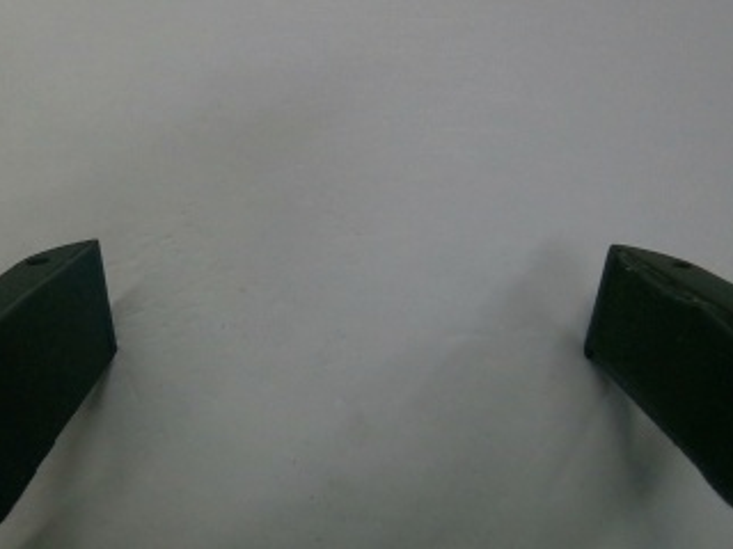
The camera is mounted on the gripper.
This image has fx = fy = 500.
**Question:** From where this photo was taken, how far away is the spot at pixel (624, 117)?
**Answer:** 5.2in

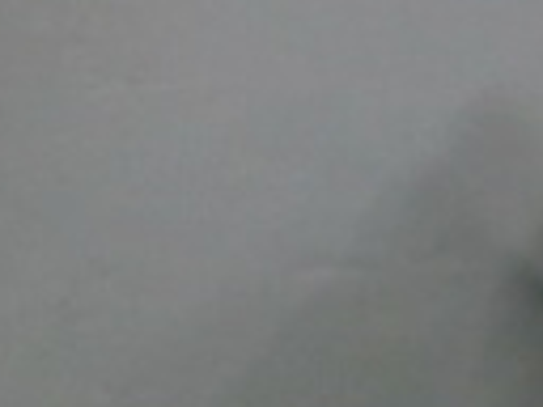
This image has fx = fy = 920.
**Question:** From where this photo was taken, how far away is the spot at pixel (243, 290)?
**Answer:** 3.9in

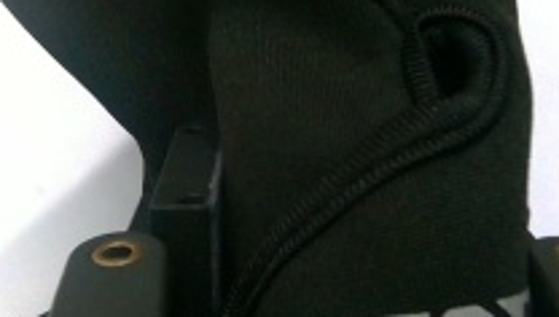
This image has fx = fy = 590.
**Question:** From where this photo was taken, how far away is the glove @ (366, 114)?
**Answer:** 3.1in

